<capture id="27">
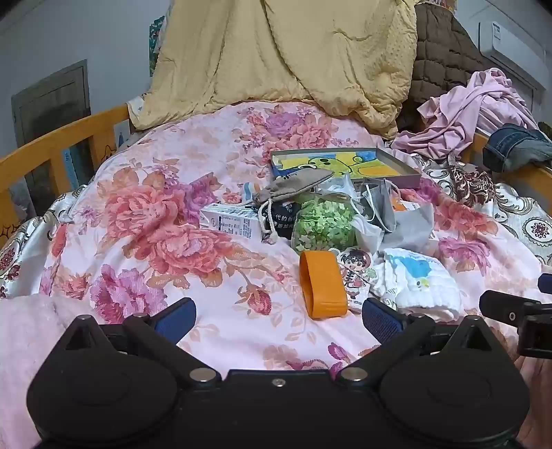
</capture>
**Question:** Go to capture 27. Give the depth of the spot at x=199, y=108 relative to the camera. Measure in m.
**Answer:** Around 0.840 m.

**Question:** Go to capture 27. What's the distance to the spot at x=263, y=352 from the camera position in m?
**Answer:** Maybe 0.227 m.

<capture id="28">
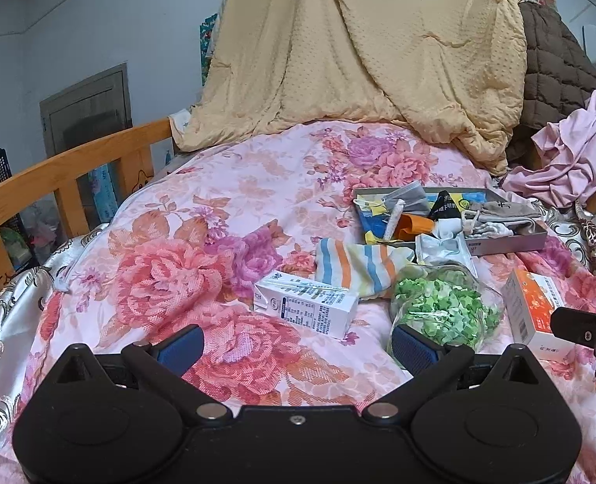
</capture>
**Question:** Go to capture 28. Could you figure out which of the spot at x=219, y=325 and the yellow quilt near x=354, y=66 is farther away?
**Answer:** The yellow quilt near x=354, y=66 is the farther one.

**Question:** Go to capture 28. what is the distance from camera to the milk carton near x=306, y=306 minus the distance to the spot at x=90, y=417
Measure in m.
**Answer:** The milk carton near x=306, y=306 is 0.261 m farther back.

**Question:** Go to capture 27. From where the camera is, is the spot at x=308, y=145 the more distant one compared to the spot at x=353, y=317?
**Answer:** Yes

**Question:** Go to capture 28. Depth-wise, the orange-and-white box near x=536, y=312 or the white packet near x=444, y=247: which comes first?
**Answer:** the orange-and-white box

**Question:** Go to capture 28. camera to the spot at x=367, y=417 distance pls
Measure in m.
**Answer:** Around 0.055 m.

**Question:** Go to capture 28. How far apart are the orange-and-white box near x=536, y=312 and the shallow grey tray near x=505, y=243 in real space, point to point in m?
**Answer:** Somewhere around 0.184 m.

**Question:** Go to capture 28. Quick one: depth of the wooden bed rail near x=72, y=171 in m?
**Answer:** Close to 0.400 m.

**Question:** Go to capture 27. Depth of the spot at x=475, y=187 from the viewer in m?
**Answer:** Depth: 0.458 m.

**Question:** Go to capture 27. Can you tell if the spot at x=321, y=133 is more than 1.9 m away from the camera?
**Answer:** No

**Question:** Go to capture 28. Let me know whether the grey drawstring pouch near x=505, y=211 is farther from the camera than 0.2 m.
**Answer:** Yes

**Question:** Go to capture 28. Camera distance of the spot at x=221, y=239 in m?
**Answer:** The camera is 0.389 m from the spot at x=221, y=239.

